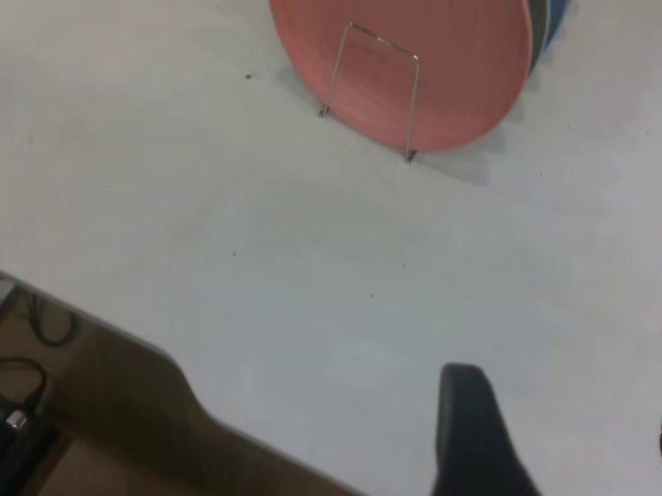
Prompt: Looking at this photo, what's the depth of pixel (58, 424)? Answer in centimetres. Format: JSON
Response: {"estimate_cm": 116.9}

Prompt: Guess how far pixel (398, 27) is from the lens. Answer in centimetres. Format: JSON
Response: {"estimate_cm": 44.2}

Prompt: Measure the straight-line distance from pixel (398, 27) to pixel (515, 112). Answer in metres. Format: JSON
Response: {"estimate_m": 0.154}

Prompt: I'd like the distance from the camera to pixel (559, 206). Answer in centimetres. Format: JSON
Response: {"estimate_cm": 49.9}

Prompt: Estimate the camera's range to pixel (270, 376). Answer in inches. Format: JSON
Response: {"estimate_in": 16.6}

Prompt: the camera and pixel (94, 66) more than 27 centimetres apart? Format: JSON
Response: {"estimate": true}

